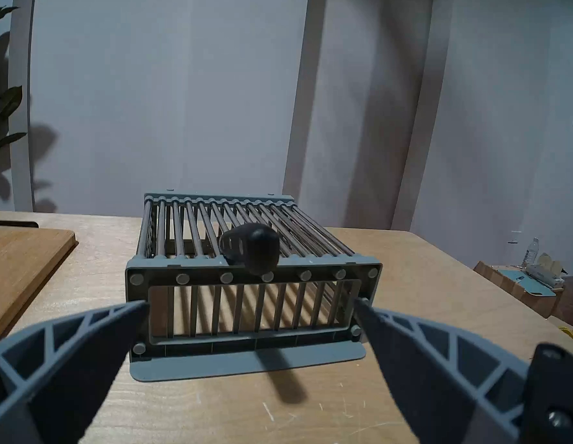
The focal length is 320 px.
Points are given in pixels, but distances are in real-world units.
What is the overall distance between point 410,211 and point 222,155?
3.724 ft

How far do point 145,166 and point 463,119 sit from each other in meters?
1.758

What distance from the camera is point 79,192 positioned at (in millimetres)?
1500

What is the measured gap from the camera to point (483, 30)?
161.3cm

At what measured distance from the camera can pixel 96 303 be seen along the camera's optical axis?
298 mm

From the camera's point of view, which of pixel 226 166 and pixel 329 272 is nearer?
pixel 329 272

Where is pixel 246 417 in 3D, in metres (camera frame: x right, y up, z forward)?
(-0.026, -0.139, 0.212)

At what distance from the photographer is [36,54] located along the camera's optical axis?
1.235 meters

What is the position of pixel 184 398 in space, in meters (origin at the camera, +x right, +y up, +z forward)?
(-0.073, -0.131, 0.217)

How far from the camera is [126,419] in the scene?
0.190 m

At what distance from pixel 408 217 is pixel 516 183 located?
2.717 ft

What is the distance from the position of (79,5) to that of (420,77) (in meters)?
1.855

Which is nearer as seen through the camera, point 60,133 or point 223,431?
point 223,431

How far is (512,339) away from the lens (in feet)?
1.159

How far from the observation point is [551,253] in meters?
2.670

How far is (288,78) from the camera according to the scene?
4.694 ft

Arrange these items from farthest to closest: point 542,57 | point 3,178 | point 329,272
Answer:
point 542,57 → point 3,178 → point 329,272

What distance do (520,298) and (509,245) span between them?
1.228 metres

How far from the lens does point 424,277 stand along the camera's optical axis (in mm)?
492

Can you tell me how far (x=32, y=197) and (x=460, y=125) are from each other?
7.740 feet

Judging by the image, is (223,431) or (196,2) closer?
(223,431)

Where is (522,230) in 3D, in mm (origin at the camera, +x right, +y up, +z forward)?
(1911, -73, 2462)

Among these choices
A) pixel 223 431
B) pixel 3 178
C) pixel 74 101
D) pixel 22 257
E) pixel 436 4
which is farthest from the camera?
pixel 436 4
